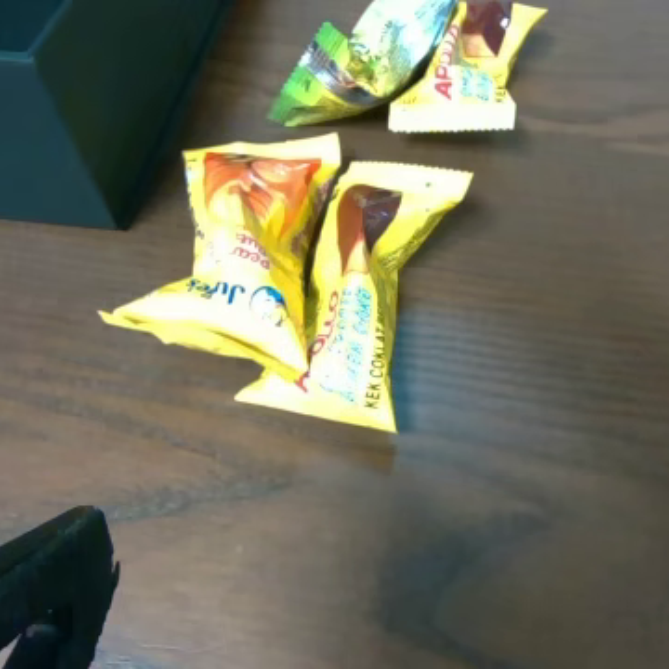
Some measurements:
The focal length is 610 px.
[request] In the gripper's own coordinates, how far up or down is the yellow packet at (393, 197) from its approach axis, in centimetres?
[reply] up by 2.4 centimetres
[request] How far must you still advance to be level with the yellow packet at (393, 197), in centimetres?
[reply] 14.9 centimetres
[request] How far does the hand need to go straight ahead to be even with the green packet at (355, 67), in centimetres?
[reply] 21.0 centimetres
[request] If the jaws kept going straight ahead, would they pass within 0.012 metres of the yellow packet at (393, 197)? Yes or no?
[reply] no
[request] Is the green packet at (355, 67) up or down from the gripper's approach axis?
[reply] up
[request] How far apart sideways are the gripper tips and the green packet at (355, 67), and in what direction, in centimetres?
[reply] left by 1.8 centimetres
